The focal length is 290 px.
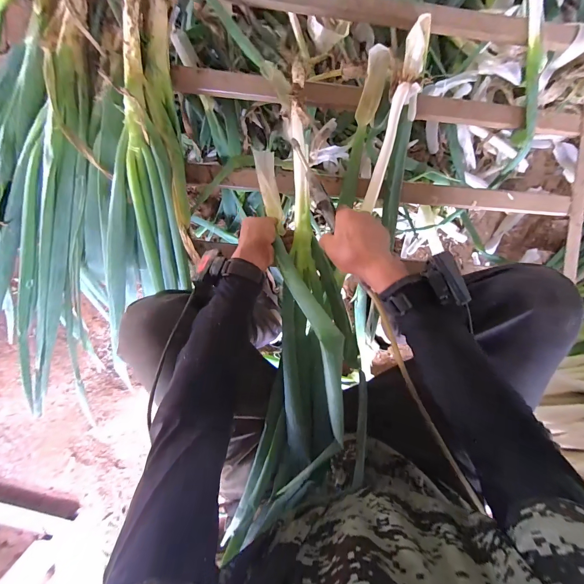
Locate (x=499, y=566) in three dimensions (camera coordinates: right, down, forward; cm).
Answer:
(17.0, 22.5, 24.1)

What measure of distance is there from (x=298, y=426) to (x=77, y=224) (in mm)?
547

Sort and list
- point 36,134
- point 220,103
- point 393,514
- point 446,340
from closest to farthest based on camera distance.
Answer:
point 393,514 → point 446,340 → point 36,134 → point 220,103

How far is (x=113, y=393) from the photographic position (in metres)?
0.90

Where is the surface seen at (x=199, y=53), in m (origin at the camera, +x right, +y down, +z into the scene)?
(-0.227, -0.587, 0.725)

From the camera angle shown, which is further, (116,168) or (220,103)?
(220,103)

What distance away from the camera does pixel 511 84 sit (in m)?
0.81

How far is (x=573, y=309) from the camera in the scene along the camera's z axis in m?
0.38

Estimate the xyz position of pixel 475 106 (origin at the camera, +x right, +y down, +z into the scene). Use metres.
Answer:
(0.407, -0.409, 0.651)

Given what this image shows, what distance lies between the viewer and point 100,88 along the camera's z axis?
0.54 meters

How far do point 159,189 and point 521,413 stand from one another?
620 mm

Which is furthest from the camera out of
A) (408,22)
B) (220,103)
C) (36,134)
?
(220,103)

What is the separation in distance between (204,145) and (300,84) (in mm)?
365

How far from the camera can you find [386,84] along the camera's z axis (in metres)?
0.59

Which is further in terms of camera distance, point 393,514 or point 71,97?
point 71,97

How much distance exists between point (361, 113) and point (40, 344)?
0.76 meters

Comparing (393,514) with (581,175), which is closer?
(393,514)

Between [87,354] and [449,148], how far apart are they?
3.902 ft

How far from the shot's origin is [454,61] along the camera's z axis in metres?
0.79

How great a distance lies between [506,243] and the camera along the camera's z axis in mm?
935

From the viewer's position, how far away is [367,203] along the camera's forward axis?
57.5 centimetres

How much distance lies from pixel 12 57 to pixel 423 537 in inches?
38.23

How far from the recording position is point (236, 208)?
0.83 meters
